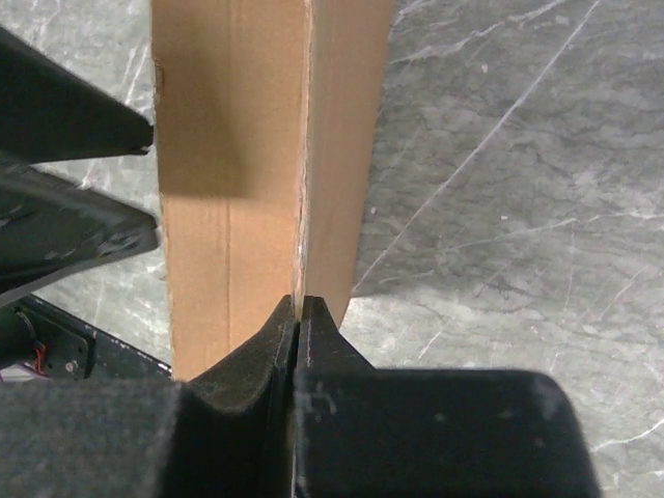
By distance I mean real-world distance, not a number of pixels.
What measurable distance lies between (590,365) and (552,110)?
7.37 inches

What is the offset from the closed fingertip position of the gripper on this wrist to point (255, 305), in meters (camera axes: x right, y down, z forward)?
(-0.024, 0.006, 0.042)

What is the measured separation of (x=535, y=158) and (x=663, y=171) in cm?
7.8

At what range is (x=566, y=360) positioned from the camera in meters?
0.339

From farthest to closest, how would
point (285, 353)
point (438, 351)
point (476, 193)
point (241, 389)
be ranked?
point (438, 351)
point (476, 193)
point (285, 353)
point (241, 389)

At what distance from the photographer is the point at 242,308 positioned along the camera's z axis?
0.634ft

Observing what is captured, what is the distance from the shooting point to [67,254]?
13.3cm

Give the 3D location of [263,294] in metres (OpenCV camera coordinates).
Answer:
(-0.029, 0.019, 0.188)

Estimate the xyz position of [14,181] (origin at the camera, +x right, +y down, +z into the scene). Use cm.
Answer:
(-8.2, -1.8, 11.3)

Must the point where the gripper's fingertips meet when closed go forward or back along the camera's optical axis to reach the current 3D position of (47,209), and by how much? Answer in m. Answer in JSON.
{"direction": "back", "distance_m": 0.028}

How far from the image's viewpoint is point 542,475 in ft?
0.097

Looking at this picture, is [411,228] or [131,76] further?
[131,76]

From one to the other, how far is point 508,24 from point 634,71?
8.6cm

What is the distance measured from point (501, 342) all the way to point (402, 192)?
0.460 feet

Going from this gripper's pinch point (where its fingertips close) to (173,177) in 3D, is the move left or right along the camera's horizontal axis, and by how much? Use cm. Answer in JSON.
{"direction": "left", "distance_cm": 5.4}

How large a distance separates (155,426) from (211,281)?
0.535 ft

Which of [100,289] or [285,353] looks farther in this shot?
[100,289]

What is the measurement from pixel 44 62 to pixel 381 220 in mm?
255

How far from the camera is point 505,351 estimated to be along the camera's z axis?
0.352 metres

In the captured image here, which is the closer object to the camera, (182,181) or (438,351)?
(182,181)

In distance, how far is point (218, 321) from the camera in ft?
0.649

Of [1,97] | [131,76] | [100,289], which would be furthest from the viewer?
[100,289]

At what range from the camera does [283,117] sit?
160 mm

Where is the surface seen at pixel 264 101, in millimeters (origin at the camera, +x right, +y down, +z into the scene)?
(-24, -52, 159)

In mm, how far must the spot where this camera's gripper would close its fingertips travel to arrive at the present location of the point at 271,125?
65

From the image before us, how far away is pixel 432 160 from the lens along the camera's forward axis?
0.344 meters

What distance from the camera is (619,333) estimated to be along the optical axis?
324mm
